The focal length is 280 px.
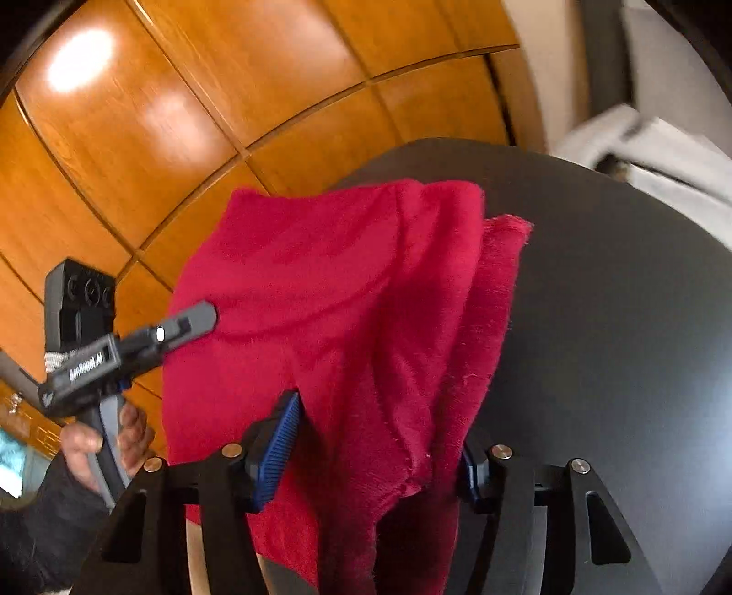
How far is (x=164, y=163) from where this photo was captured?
47.4 centimetres

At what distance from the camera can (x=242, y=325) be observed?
149 millimetres

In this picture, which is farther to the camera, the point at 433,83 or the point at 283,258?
the point at 433,83

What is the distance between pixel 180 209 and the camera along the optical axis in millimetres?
562

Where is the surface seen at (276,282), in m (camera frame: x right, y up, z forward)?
(-0.050, 0.020, 0.150)

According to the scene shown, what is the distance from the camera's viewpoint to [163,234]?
0.567 m

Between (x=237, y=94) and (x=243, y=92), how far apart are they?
0.050 ft

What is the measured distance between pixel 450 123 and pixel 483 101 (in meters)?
0.200

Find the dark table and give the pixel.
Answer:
(618,321)

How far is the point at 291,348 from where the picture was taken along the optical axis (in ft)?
0.426

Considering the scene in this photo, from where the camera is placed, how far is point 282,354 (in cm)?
13.1

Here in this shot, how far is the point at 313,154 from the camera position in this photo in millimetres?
641

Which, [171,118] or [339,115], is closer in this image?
[171,118]

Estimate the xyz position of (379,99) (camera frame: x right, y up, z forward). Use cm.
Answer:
(3.9, 62.2, 61.1)

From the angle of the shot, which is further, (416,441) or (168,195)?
(168,195)

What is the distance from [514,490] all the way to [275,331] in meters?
0.126

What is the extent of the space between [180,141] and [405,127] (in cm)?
62.8

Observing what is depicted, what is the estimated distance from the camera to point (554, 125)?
2.737 ft
